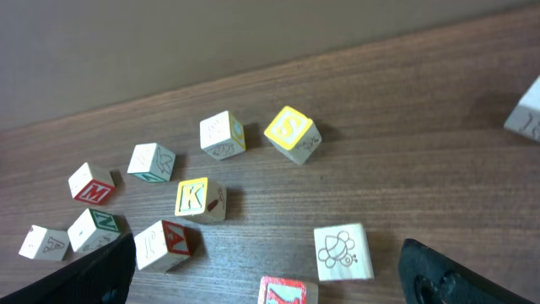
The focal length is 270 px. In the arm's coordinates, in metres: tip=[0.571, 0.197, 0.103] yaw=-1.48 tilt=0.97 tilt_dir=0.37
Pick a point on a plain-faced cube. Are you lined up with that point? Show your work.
Plain-faced cube: at (153, 159)
Spot straight below the gripper: (317, 270)
Error right in the picture: about -0.151 m
Error up in the picture: about 0.101 m
Picture right, in the arm's axes = (cos(yaw), sin(yaw)) = (cos(-1.48), sin(-1.48)) = (0.091, -0.996)
Picture up, in the arm's axes = (-sin(yaw), cos(yaw)) = (0.996, 0.091)
Move = error right * picture right + error up * picture up = -0.151 * (0.091, -0.996) + 0.101 * (0.996, 0.091) = (0.087, 0.160) m
Goal = tip + move = (0.571, 0.197) + (0.087, 0.160) = (0.658, 0.357) m
Distance to move = sqrt(0.087^2 + 0.160^2) = 0.182 m
Lined up (within 0.02 m)? 0.182 >= 0.02, so no
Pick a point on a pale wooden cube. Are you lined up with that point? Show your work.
Pale wooden cube: at (45, 244)
Spot straight below the gripper: (317, 270)
Error right in the picture: about -0.282 m
Error up in the picture: about 0.030 m
Picture right, in the arm's axes = (cos(yaw), sin(yaw)) = (cos(-1.48), sin(-1.48)) = (0.091, -0.996)
Picture up, in the arm's axes = (-sin(yaw), cos(yaw)) = (0.996, 0.091)
Move = error right * picture right + error up * picture up = -0.282 * (0.091, -0.996) + 0.030 * (0.996, 0.091) = (0.004, 0.284) m
Goal = tip + move = (0.571, 0.197) + (0.004, 0.284) = (0.575, 0.481) m
Distance to move = sqrt(0.004^2 + 0.284^2) = 0.284 m
Lined up (within 0.02 m)? 0.284 >= 0.02, so no
